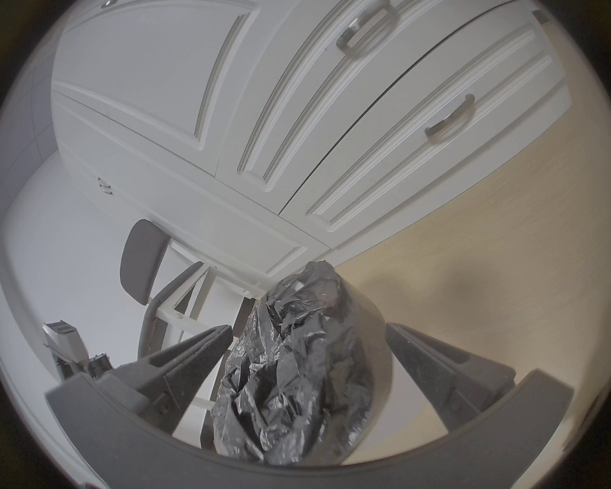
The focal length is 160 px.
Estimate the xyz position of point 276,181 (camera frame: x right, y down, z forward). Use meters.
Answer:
(-0.061, -0.134, 0.336)

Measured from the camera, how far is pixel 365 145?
245 millimetres

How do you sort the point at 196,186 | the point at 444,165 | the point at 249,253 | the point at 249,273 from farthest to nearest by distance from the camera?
the point at 249,273, the point at 249,253, the point at 196,186, the point at 444,165

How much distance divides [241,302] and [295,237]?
0.982 metres

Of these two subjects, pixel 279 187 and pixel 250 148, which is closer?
pixel 250 148

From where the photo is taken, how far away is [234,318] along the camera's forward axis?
1.113 m

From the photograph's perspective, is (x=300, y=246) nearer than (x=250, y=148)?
No

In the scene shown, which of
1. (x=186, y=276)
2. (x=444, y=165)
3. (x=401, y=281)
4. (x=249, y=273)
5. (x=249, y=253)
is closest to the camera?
(x=444, y=165)

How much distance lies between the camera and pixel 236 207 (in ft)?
1.363

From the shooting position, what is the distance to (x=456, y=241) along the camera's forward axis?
9.62 inches

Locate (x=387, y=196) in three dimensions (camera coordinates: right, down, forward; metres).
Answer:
(0.168, -0.099, 0.309)

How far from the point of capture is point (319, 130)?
24.1 cm

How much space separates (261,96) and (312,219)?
0.277 metres

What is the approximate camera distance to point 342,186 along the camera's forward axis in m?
0.317

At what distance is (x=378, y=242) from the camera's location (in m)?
0.427

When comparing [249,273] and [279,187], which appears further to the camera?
[249,273]

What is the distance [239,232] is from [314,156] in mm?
340

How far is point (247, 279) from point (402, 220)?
709mm

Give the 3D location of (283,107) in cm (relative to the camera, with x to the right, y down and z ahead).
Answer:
(-3.5, -22.2, 21.8)

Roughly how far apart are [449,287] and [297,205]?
1.140 feet

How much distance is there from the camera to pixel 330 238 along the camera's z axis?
441 millimetres

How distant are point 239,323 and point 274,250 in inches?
34.85

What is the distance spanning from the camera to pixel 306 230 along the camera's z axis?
1.428ft
